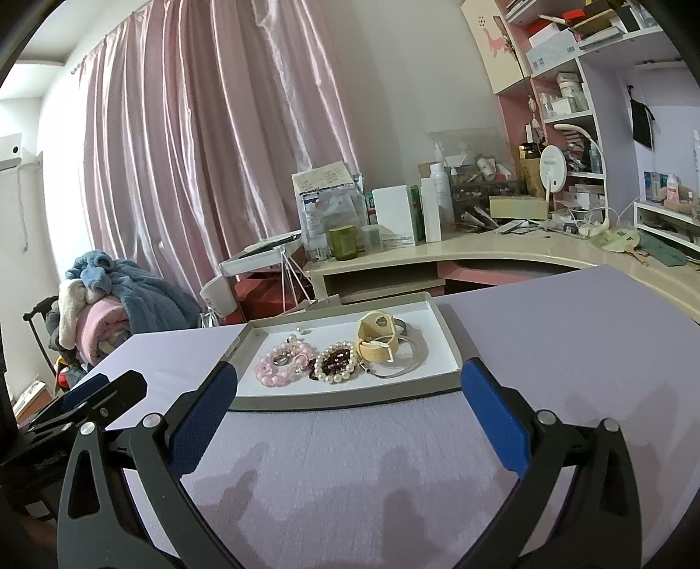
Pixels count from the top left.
range to the point at (230,385)	10 cm
foreground pick, the point at (373,423) vs the point at (321,114)	the point at (373,423)
depth diff the point at (269,290) - the point at (268,417)	60 cm
the point at (373,423) to the point at (268,417) straight line	11 cm
